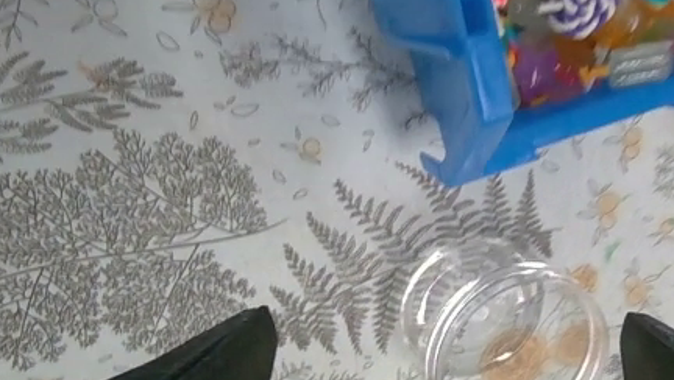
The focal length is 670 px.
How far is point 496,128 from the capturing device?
20.1 cm

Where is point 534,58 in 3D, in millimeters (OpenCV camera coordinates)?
(79, -53, 263)

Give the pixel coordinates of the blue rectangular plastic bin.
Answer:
(445, 33)

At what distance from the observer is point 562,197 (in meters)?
0.330

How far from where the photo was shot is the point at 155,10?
282mm

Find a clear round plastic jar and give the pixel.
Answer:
[506, 343]

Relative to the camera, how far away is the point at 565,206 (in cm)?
33.2

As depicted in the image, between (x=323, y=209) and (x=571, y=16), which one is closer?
(x=571, y=16)

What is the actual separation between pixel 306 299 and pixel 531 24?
16.0cm

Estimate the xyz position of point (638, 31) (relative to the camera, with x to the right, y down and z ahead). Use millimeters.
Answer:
(123, -65, 261)

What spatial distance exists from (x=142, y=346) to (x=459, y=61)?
0.200m

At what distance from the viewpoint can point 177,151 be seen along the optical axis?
0.296 meters

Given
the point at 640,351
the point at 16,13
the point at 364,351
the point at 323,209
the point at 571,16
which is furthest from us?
the point at 364,351

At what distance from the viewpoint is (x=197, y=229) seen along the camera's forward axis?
305 mm

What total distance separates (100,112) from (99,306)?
0.083m

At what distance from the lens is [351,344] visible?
0.331 meters

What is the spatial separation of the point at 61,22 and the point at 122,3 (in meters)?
0.023

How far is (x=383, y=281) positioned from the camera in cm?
32.6
